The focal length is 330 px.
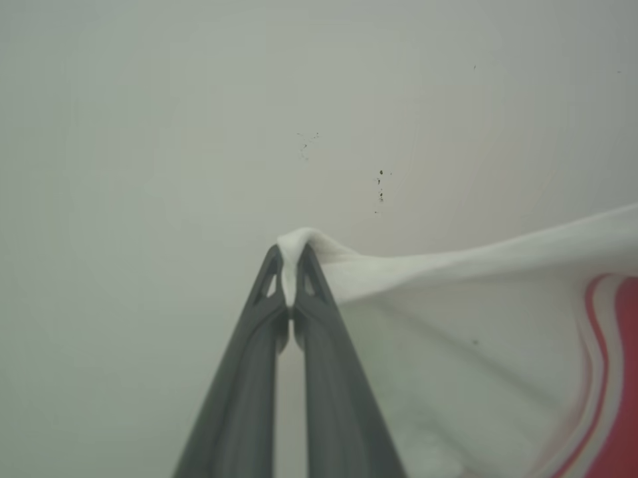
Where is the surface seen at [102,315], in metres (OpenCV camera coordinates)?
(-0.249, 0.089, 0.362)

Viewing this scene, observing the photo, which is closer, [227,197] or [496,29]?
[227,197]

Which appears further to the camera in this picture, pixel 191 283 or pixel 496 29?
pixel 496 29

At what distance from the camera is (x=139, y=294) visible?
36.3 centimetres

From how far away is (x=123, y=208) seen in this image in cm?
35.8

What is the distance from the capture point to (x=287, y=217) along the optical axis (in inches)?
14.78

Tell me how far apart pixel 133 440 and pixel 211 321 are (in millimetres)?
175

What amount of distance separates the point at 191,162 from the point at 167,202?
5.9 centimetres

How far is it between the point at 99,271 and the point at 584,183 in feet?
1.909

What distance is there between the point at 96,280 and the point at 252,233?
0.187 m

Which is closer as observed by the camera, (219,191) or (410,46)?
(219,191)

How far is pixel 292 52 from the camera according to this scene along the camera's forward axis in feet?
1.405

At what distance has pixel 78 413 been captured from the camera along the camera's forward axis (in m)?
0.369

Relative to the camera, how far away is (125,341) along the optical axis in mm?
366

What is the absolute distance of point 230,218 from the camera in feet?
1.232

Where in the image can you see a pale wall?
(149, 133)

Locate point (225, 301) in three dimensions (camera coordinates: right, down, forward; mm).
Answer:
(-108, 71, 371)

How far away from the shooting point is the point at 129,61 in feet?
1.326
